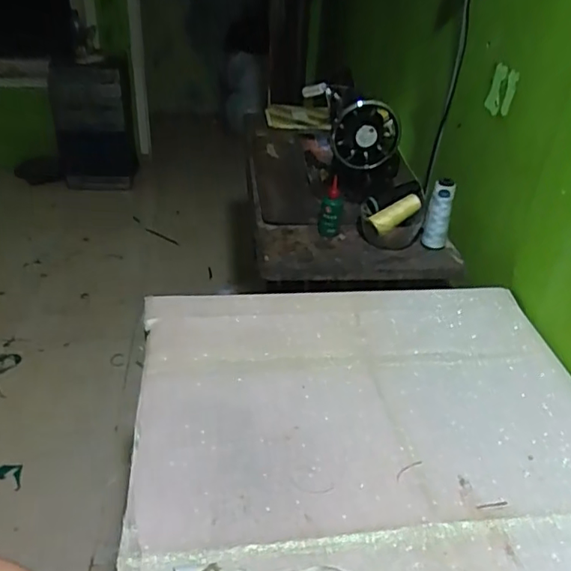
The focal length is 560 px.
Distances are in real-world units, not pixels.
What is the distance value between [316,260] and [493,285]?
31.0 centimetres

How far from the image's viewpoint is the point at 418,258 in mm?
1027

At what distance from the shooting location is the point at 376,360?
31.88 inches

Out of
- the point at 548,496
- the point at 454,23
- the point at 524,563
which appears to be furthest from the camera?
the point at 454,23

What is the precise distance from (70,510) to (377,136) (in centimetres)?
114.9

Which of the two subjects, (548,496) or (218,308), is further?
(218,308)

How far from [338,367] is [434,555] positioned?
28.6 centimetres

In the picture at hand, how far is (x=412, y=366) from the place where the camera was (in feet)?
2.638

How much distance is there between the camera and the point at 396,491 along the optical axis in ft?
2.057

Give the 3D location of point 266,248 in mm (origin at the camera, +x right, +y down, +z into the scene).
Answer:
(-36, -70, 1061)

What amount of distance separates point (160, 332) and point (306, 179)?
53.6cm

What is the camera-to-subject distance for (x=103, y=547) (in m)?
1.338

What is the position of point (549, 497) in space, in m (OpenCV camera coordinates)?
(0.294, 0.237, 0.624)

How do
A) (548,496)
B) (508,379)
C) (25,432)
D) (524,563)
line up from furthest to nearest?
(25,432), (508,379), (548,496), (524,563)

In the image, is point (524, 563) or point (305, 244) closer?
point (524, 563)

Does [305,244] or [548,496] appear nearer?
[548,496]

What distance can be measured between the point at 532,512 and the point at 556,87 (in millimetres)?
574

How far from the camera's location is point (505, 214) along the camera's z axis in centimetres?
95.8

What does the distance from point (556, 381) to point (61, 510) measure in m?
1.193

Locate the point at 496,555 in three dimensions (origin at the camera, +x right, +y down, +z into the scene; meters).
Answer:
(0.215, 0.275, 0.571)

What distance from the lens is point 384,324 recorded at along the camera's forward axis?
87.1 centimetres

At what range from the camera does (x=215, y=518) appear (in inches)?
23.09

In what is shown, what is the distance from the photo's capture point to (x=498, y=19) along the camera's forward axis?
91.3 centimetres
